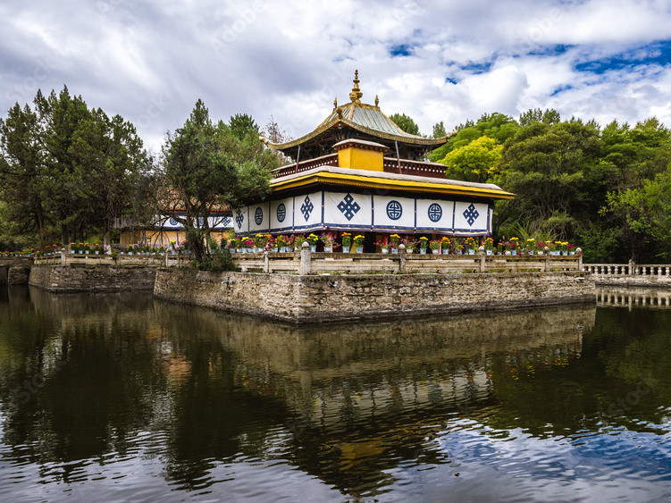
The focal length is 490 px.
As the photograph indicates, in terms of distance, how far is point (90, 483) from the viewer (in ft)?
19.7

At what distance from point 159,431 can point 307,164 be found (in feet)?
68.2

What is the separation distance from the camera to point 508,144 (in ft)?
139

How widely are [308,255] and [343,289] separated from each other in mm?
1768

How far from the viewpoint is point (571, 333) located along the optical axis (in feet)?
53.9

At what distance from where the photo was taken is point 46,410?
339 inches

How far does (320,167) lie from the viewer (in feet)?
78.9

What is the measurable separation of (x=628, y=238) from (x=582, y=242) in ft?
11.4

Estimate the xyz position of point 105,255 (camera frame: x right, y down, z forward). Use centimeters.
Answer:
(-1451, 28, 3173)

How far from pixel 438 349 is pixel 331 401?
540 cm

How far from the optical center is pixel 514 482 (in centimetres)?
605

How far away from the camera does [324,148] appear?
27.4 m

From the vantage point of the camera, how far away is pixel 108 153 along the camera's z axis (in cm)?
3490

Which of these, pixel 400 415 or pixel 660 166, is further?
pixel 660 166

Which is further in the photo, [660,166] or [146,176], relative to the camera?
[660,166]

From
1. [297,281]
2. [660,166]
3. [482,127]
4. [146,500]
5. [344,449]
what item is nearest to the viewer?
[146,500]

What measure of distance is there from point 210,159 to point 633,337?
1783 cm

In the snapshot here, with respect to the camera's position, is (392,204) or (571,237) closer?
(392,204)

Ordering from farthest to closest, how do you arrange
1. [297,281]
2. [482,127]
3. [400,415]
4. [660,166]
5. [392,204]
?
[482,127] → [660,166] → [392,204] → [297,281] → [400,415]

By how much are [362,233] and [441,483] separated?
18711mm

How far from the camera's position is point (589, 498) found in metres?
5.65

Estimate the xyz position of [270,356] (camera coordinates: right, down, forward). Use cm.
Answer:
(-166, 270, 1269)

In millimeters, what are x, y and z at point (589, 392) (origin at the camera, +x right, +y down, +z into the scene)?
(5058, 2810, 9629)
